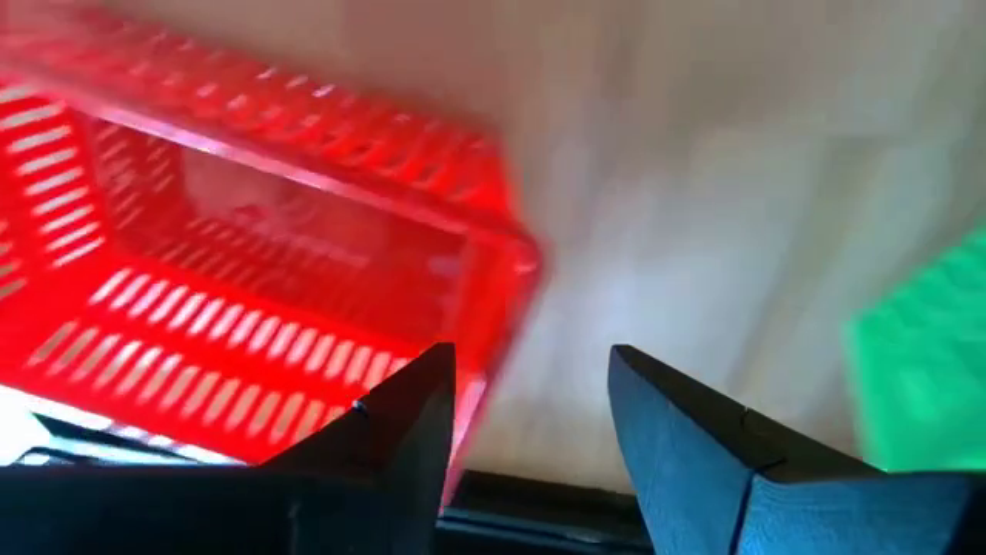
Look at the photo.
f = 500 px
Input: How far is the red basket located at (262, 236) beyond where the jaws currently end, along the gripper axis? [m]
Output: 0.064
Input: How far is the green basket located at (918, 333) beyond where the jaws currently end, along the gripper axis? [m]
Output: 0.023
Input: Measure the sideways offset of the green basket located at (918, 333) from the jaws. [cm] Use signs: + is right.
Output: 10.3
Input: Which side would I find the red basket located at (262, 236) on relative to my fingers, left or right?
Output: left
